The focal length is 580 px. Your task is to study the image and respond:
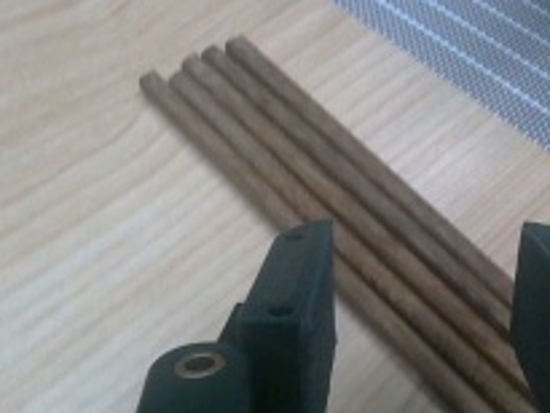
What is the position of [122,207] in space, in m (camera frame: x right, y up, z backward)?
(-0.042, -0.001, -0.171)

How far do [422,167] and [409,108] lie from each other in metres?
0.024

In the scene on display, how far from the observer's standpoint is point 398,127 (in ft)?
0.578

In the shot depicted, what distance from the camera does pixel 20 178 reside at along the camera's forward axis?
0.595 feet

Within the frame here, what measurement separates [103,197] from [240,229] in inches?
1.62

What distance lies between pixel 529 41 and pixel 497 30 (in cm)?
1.2

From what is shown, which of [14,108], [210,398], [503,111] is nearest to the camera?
[210,398]

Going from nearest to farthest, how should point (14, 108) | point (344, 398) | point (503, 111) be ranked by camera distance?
1. point (344, 398)
2. point (503, 111)
3. point (14, 108)

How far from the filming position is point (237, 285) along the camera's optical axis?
15.2 cm

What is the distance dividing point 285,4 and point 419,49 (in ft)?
0.173

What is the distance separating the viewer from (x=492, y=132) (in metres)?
0.170

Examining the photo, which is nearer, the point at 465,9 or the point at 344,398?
the point at 344,398

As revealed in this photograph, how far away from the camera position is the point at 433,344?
5.17 inches

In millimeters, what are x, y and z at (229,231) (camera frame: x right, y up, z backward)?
(-12, -7, -162)

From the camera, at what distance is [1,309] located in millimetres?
157

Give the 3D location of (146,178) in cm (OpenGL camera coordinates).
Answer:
(-3.6, 0.8, -17.6)

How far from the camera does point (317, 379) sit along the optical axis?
0.260 feet

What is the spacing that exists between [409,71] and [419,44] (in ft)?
0.043

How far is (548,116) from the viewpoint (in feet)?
0.561

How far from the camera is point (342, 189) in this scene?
16.0cm

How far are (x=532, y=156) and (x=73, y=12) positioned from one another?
16.5 cm

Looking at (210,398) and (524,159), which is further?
(524,159)

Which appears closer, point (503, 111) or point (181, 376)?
point (181, 376)
